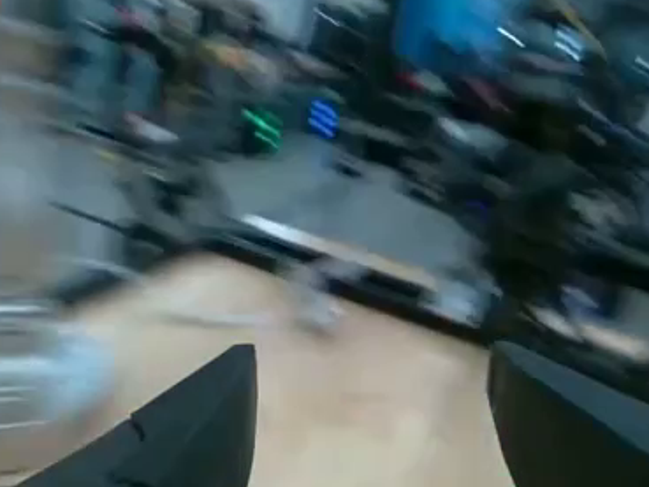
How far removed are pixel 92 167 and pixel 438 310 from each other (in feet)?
12.66

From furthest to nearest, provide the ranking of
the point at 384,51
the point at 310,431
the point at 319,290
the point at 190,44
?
the point at 190,44, the point at 384,51, the point at 319,290, the point at 310,431

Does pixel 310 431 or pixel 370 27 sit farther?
pixel 370 27

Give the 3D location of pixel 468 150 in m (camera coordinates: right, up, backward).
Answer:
(0.121, 0.078, -0.485)

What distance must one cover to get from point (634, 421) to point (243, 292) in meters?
0.58

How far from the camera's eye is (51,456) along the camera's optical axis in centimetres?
34.4

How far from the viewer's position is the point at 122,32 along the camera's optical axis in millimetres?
4374

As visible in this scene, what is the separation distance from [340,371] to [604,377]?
0.930 feet

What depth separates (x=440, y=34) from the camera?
3.680 ft

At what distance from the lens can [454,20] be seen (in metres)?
1.16

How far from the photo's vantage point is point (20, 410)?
335 millimetres

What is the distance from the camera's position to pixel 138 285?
0.60m

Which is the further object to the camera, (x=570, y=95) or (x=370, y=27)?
(x=370, y=27)

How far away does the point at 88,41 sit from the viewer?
4.42 meters

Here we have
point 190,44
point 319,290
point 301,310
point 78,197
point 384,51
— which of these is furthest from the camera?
point 190,44

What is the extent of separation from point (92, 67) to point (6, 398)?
4.69m

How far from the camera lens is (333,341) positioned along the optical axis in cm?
57.8

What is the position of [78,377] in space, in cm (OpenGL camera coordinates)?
(-16.7, -9.0, -37.8)

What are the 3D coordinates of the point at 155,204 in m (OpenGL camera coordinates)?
(-0.792, 0.180, -2.660)

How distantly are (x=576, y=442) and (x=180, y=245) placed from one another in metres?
0.64

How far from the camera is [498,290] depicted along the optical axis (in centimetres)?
62.2

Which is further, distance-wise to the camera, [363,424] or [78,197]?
[78,197]

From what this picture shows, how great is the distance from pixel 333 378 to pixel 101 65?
4584mm
